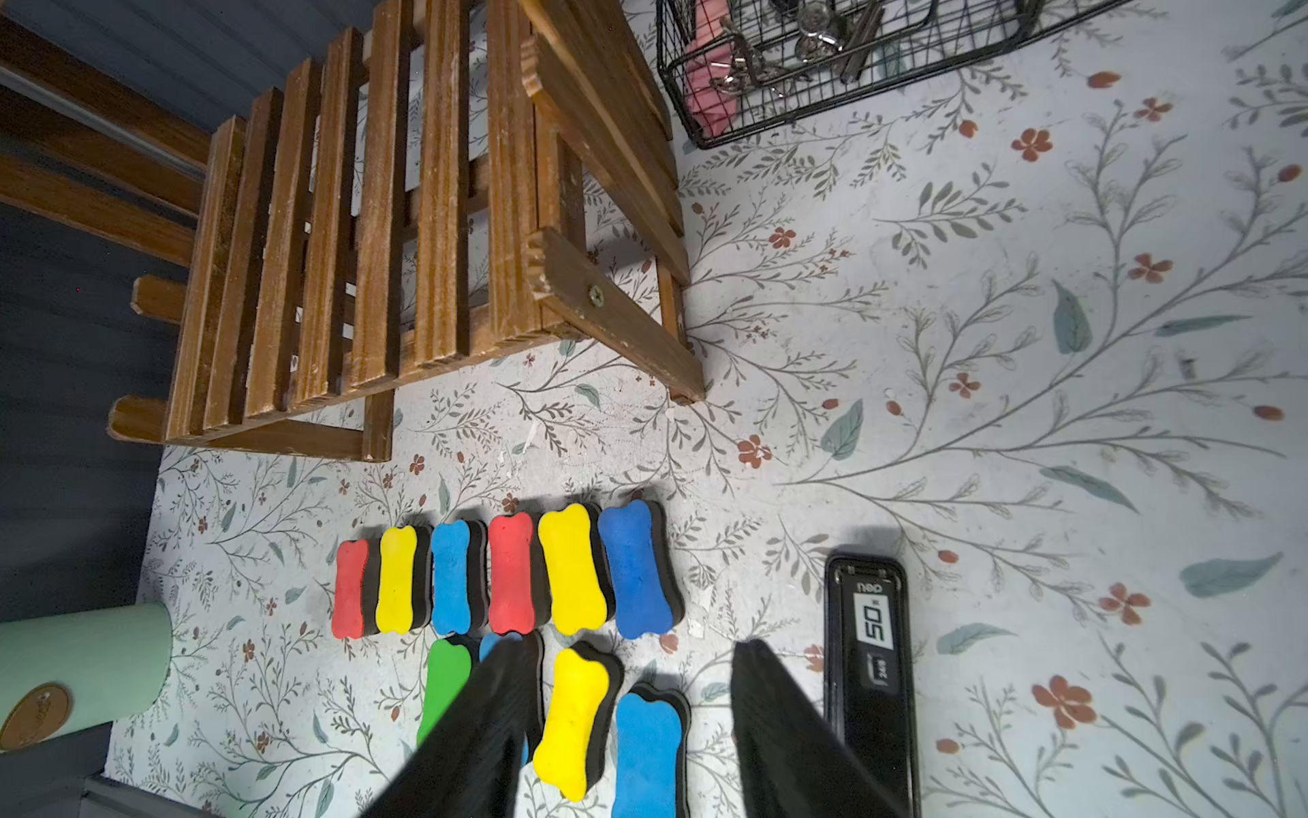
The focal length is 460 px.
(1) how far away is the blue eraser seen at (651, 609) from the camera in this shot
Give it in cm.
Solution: 26.3
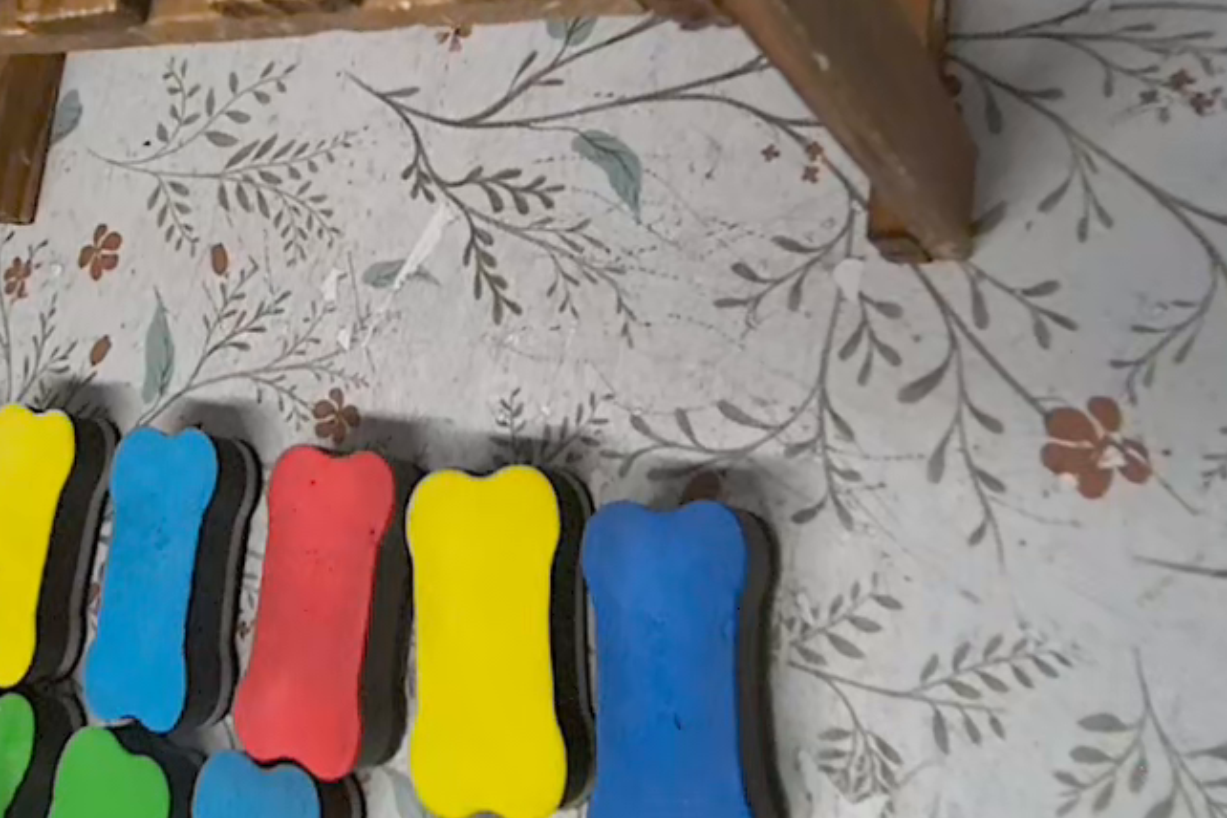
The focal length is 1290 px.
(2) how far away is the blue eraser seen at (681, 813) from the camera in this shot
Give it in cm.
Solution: 25.8
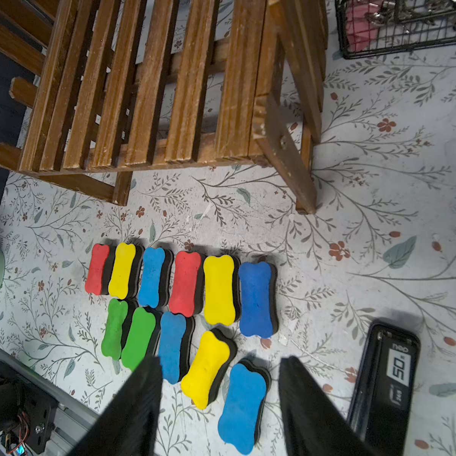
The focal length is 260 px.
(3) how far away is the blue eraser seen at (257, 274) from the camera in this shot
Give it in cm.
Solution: 27.1
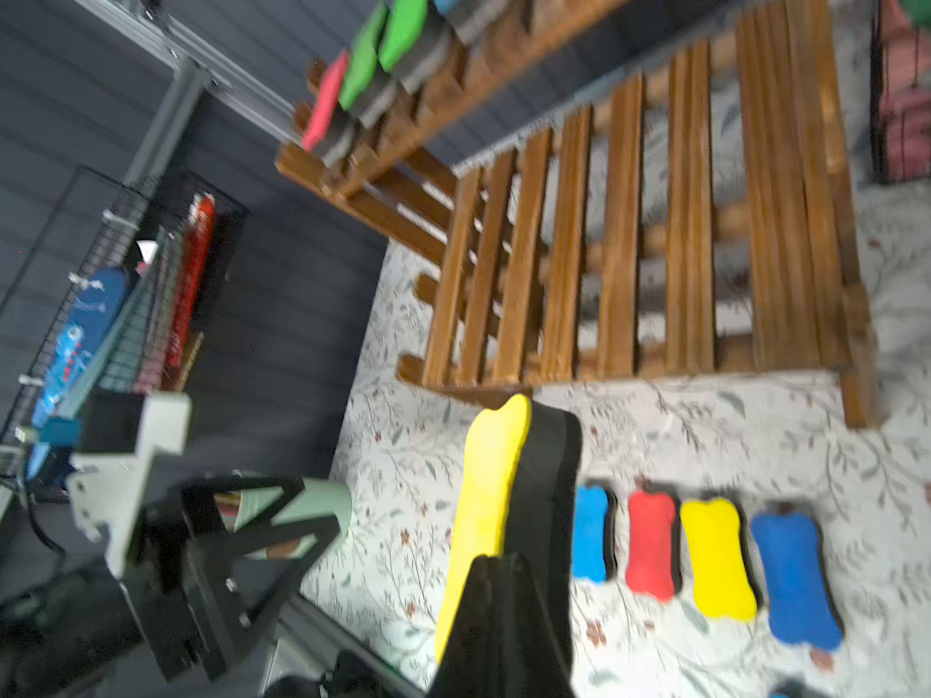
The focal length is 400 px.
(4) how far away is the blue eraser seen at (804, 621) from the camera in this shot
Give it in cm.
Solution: 24.1
